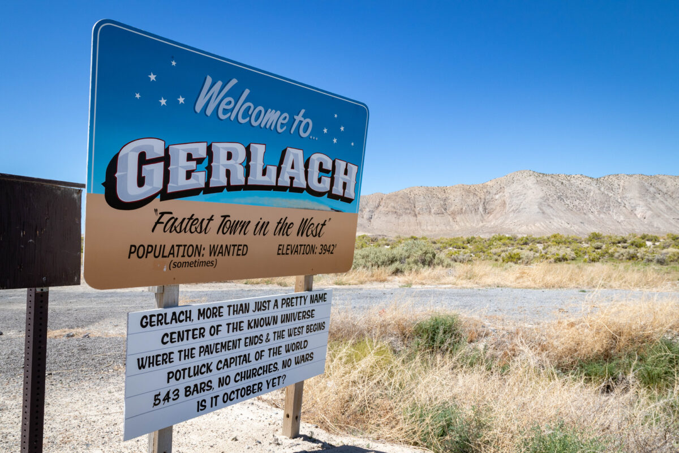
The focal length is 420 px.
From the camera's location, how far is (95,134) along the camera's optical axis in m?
2.33

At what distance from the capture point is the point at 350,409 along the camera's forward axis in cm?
438

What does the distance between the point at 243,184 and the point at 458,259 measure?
2369 cm

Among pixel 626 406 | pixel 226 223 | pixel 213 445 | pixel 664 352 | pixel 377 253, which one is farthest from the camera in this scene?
pixel 377 253

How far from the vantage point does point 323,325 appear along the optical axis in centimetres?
397

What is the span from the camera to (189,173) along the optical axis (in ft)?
9.05

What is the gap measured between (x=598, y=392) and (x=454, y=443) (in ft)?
9.85

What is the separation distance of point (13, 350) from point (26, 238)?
16.9 ft

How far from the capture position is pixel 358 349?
238 inches

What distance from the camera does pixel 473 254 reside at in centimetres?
3041

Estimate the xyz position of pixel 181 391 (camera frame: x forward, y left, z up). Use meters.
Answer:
(2.83, 1.08, -1.12)

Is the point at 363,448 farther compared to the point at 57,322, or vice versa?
the point at 57,322

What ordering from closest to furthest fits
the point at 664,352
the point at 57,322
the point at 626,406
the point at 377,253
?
the point at 626,406
the point at 664,352
the point at 57,322
the point at 377,253

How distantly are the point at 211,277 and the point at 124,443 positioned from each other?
1846mm

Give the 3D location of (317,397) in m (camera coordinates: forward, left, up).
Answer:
(4.57, 0.24, -1.88)

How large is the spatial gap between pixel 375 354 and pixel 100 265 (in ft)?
13.5

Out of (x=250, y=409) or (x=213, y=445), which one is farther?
(x=250, y=409)

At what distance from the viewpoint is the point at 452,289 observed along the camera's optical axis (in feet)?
43.7

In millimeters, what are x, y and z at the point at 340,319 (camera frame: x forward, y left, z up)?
(7008, -14, -1560)

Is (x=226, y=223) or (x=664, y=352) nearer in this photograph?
(x=226, y=223)

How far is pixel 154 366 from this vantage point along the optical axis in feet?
8.77

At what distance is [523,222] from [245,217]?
254ft

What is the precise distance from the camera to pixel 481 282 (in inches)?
587
